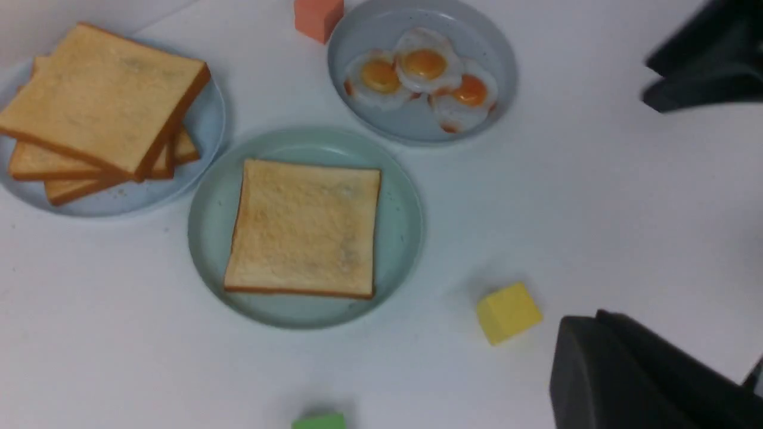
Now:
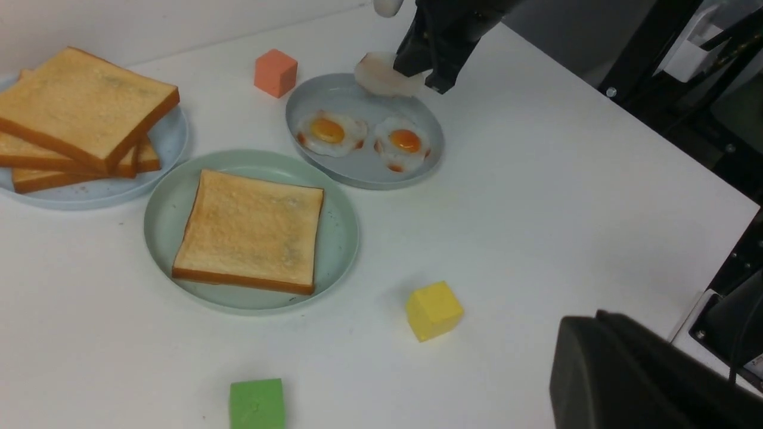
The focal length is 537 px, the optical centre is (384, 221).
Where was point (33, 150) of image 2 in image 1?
[60, 162]
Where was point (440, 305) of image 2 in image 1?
[517, 314]
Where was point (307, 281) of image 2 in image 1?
[367, 289]
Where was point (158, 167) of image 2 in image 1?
[198, 156]
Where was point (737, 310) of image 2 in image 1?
out of view
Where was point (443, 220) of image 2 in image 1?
[519, 188]
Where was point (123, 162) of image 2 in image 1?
[156, 166]
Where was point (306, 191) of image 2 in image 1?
[361, 174]
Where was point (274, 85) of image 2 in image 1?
[318, 29]
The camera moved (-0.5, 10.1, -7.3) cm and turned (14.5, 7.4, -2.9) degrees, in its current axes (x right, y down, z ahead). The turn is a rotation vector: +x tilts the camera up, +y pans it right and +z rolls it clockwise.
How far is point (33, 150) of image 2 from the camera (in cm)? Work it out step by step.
Same point in image 1: (60, 162)
Lens distortion: small
With the camera's turn undone = (60, 162) rotated by (-14.5, -7.4, 2.9) degrees = (-43, 280)
Disparity in y = 280 − 150 = 130 px
Pixels from centre = 280 − 221 = 59 px
Depth = (focal length × move down − pixels from centre × move ahead) ÷ disparity = (537 × 10.1 − 59 × (-7.3)) ÷ 130 = (5423.7 − (-430.7)) ÷ 130 = 5854.4 ÷ 130 = 45.0 cm
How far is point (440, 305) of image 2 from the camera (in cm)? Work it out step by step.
Same point in image 1: (517, 314)
Lens distortion: small
With the camera's turn undone = (517, 314) rotated by (-14.5, -7.4, 2.9) degrees = (444, 465)
Disparity in y = 465 − 305 = 160 px
Pixels from centre = 465 − 221 = 244 px
Depth = (focal length × move down − pixels from centre × move ahead) ÷ disparity = (537 × 10.1 − 244 × (-7.3)) ÷ 160 = (5423.7 − (-1781.2)) ÷ 160 = 7204.9 ÷ 160 = 45.0 cm
